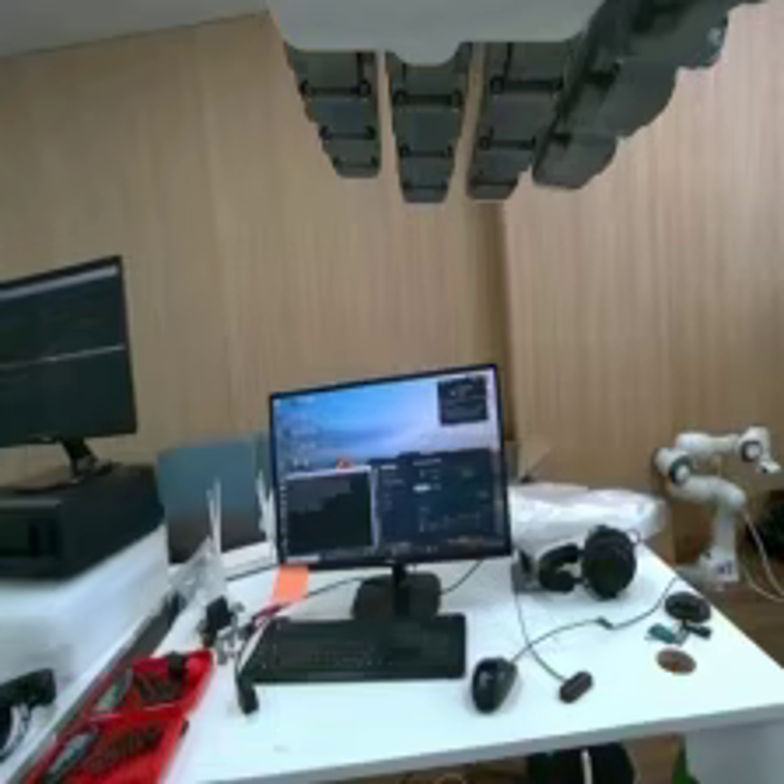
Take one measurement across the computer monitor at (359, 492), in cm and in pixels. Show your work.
Actual span ≈ 52.6 cm
Endpoints: (278, 498), (505, 483)
Span in the image = √((505 − 278)² + (498 − 483)²) = 227 px
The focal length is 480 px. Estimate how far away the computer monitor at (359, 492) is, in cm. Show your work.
Distance = focal length × actual span ÷ span in the image = 480 × 52.6 ÷ 227 = 111.2 cm
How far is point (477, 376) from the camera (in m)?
1.076
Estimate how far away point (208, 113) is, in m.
2.765
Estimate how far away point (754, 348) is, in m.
2.628
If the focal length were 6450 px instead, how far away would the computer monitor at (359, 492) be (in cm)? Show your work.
Distance = focal length × actual span ÷ span in the image = 6450 × 52.6 ÷ 227 = 1494.6 cm
